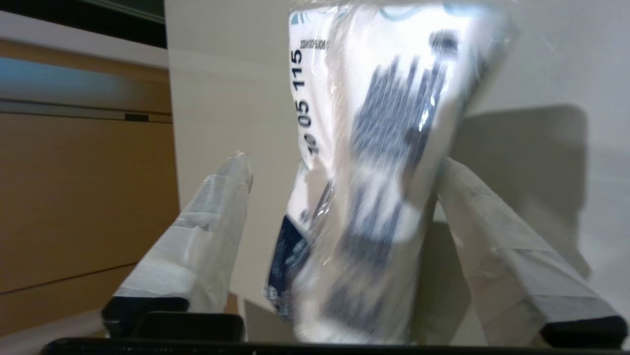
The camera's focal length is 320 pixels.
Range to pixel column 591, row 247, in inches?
5.3 in
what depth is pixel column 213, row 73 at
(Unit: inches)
12.5 in
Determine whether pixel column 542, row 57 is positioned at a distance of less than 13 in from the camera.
yes
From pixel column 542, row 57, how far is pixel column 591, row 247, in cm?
8.4 cm
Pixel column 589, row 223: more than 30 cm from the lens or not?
no
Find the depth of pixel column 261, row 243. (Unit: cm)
28.6 cm
